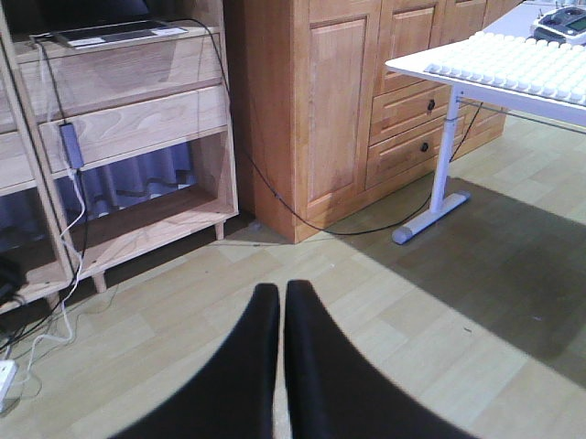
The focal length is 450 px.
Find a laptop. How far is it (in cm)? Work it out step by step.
Pixel: (80, 23)
Edges: (47, 24), (170, 24)
Apparent span = 170 − 47 = 123 px
Physical span ≈ 32.2 cm
Depth = focal length × physical span ÷ apparent span = 450 × 32.2 ÷ 123 = 117.8 cm
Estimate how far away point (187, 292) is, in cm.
147.6
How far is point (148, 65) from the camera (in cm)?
125.6
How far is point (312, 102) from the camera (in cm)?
146.5
